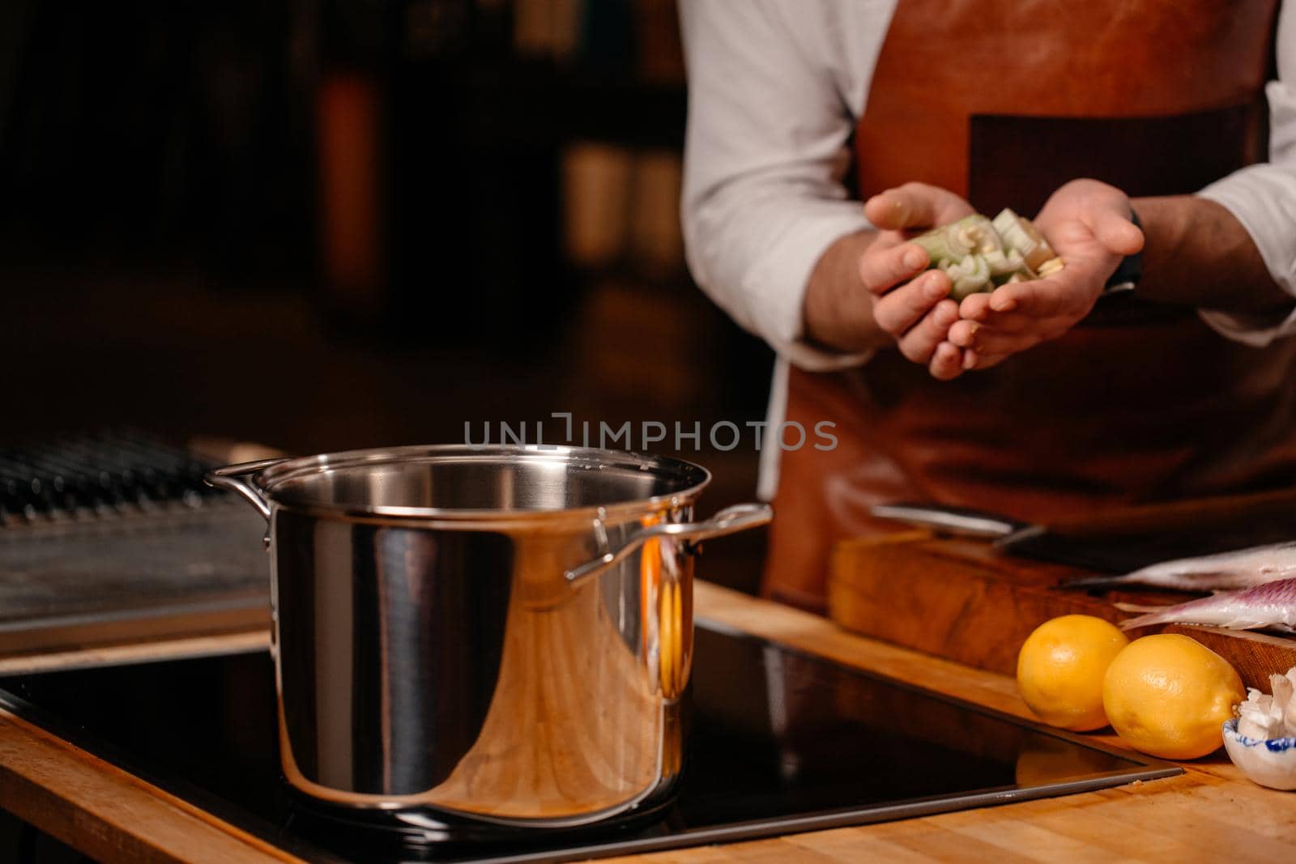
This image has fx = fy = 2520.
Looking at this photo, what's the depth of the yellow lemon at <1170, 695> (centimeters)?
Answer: About 148.4 cm.
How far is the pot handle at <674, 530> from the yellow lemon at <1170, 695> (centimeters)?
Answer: About 34.1 cm.
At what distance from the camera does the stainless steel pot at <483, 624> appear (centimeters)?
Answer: About 131.8 cm.
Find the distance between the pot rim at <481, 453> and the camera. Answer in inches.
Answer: About 59.3 in.
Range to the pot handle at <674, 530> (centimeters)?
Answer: About 134.5 cm.
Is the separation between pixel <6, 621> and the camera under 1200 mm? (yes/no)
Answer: No.
